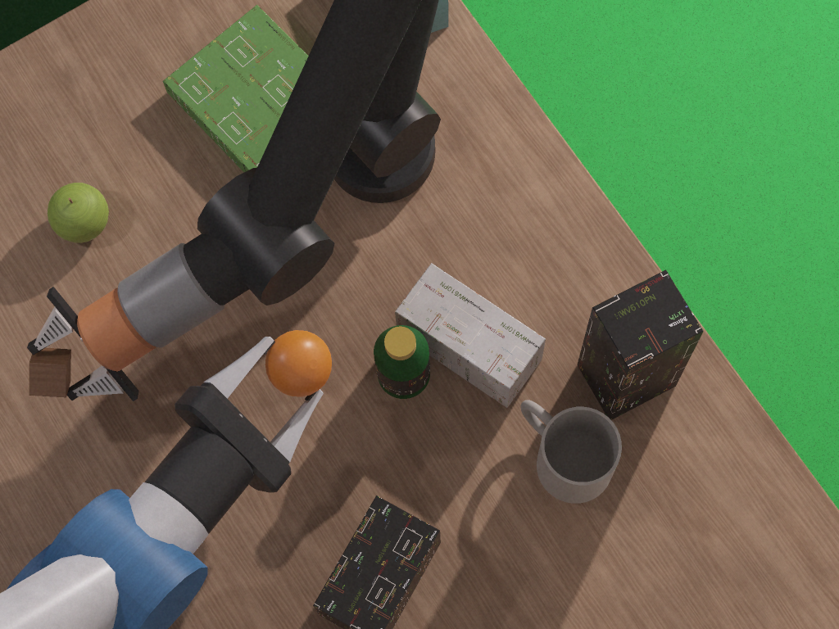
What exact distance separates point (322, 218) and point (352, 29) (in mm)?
360

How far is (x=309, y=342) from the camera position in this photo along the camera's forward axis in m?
1.487

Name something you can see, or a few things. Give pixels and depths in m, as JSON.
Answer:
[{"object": "box", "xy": [378, 569], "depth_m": 1.497}]

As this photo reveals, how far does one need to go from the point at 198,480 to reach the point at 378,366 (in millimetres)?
225

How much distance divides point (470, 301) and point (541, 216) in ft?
0.524

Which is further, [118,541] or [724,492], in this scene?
[724,492]

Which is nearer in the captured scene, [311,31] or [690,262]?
[311,31]

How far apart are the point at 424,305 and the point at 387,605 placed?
0.965 feet

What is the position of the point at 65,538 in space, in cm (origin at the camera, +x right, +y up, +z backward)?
(-30.6, -19.4, -138.0)

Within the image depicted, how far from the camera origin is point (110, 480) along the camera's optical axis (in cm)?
160.2

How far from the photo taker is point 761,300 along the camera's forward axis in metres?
2.499

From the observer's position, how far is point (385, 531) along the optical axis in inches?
59.35

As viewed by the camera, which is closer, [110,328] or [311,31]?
[110,328]

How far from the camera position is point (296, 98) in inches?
55.32

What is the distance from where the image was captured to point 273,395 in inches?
63.98

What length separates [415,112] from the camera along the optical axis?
1562 millimetres

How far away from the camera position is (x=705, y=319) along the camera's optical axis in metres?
2.492

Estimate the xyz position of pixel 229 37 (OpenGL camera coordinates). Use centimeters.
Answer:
(-20.5, 29.8, -171.6)
